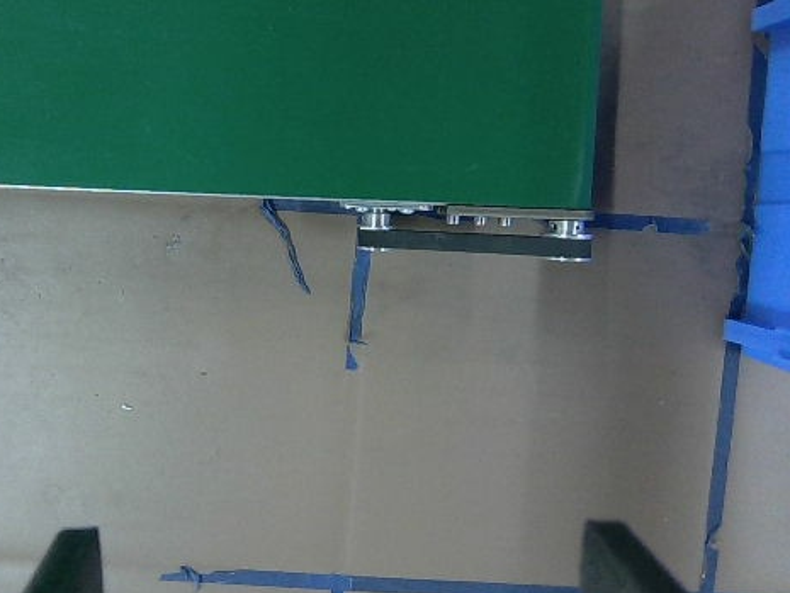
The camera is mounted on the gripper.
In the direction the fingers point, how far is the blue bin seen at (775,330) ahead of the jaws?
286 mm.
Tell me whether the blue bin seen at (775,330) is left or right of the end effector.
Right.
